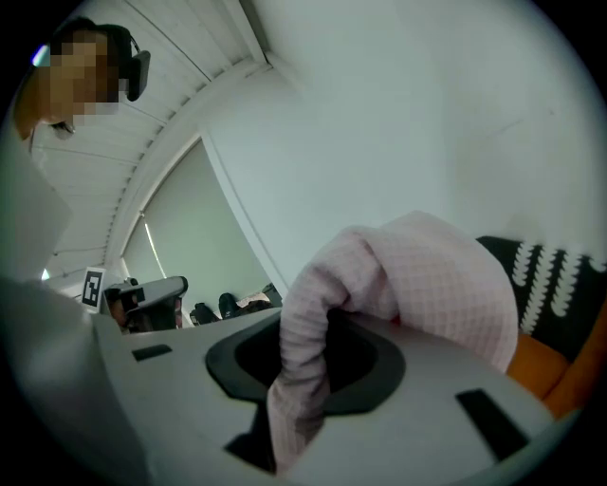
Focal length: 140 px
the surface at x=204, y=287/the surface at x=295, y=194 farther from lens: The surface at x=204, y=287.
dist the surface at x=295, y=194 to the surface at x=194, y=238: 1.240 meters.
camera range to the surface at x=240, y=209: 1.096 meters.
